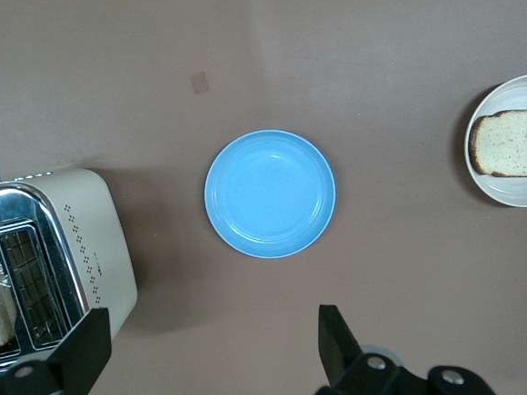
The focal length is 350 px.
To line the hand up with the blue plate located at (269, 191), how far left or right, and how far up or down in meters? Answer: Adjust 0.057 m right and 0.012 m up.
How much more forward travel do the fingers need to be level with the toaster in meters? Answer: Close to 0.217 m.
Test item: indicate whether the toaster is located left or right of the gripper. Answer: Easy: left.
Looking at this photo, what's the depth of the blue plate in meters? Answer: Roughly 0.548 m.
